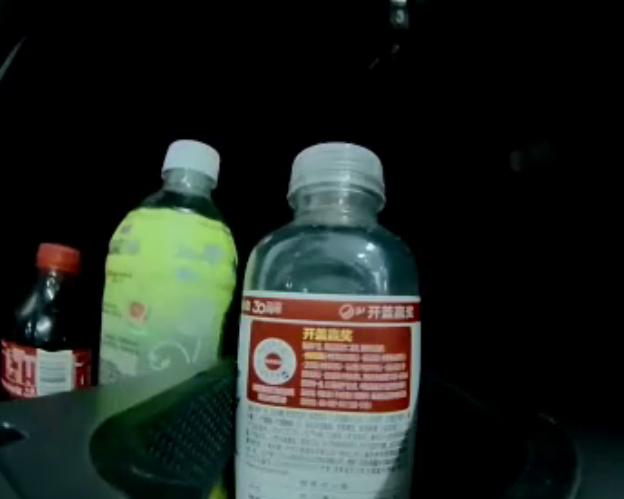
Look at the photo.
Prompt: In this picture, how far from the camera is the spot at (209, 429)? [centimeters] Number only.
Response: 7.1

Prompt: How far does the spot at (387, 432) lie from the point of view of this shot? [centimeters] Number only.
Response: 6.8

Prompt: Q: distance between the spot at (184, 410) and the spot at (87, 374)? [centimeters] Number only.
Response: 14.6

Prompt: What's the z-distance of the spot at (87, 374) from the camera? [centimeters] Number only.
Response: 14.4

Prompt: depth from camera for the spot at (383, 294)
[centimeters] Number only.
Response: 7.5

Prompt: Which object, the spot at (262, 291) or the spot at (184, 410), has more distance to the camera?
Response: spot at (262, 291)

